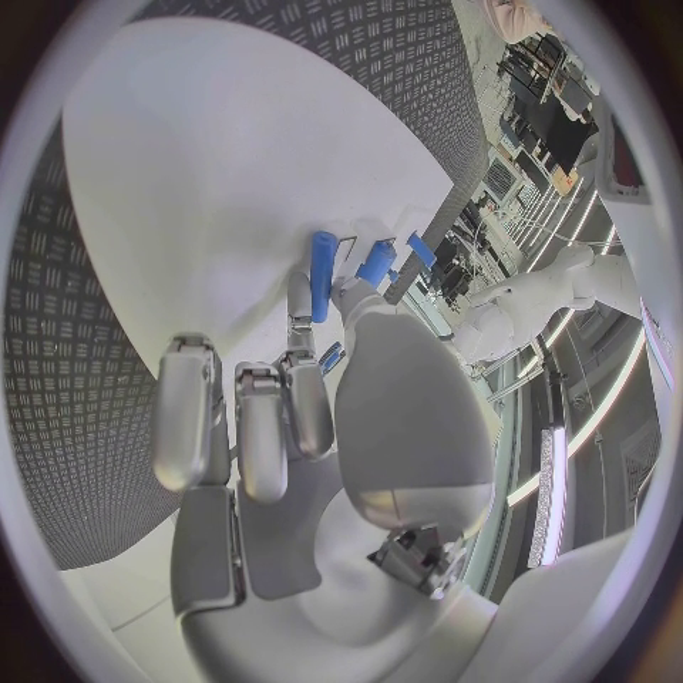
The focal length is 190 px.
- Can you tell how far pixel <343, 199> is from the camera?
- 104 millimeters
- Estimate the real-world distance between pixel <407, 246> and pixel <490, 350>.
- 219 millimeters
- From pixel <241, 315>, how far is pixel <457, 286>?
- 1896 millimeters
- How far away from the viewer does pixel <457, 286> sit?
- 1535 millimeters
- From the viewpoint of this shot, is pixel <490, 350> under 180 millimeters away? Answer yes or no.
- No
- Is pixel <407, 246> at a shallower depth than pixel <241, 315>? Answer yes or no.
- No
